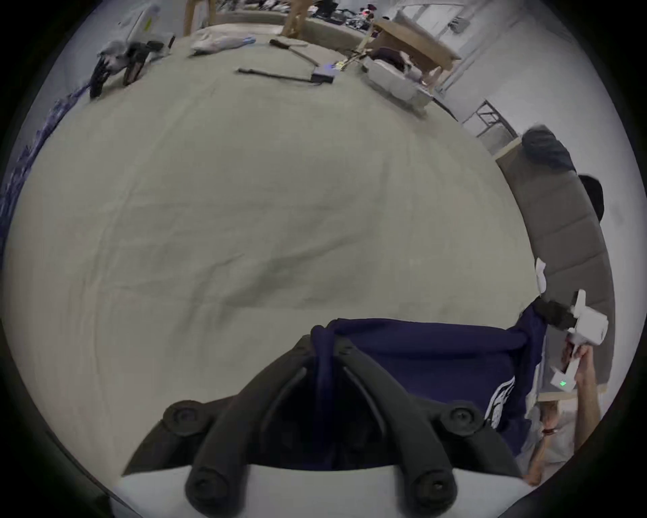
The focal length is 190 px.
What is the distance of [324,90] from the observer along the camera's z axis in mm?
235

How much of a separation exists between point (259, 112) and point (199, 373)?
0.254 metres

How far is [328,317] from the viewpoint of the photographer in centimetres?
13.4

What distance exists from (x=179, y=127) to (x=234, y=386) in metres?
0.242

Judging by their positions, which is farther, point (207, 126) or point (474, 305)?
point (474, 305)

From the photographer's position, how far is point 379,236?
0.566 ft

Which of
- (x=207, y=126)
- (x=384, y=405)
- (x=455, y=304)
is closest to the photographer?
(x=384, y=405)

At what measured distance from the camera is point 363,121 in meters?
0.235

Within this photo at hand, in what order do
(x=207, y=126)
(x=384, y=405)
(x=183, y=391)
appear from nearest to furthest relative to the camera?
(x=384, y=405), (x=183, y=391), (x=207, y=126)

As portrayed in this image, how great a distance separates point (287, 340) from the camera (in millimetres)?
119

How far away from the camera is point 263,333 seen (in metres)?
0.115

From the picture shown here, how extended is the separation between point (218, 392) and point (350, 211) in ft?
0.580

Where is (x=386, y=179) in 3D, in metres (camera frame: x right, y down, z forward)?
(0.073, -0.094, 0.204)

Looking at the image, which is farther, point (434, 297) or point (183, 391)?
point (434, 297)

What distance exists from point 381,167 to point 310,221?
127mm

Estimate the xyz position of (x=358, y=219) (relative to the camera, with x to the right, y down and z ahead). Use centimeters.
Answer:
(3.1, -3.7, 16.9)

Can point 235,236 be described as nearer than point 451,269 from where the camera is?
Yes

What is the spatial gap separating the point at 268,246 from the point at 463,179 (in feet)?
1.402

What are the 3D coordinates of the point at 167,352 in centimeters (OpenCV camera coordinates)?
(-10.1, 6.0, 8.8)

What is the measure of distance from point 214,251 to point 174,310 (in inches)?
1.94

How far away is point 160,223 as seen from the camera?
4.22 inches

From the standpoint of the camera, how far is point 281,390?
6.4 centimetres

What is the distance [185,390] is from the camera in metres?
0.084
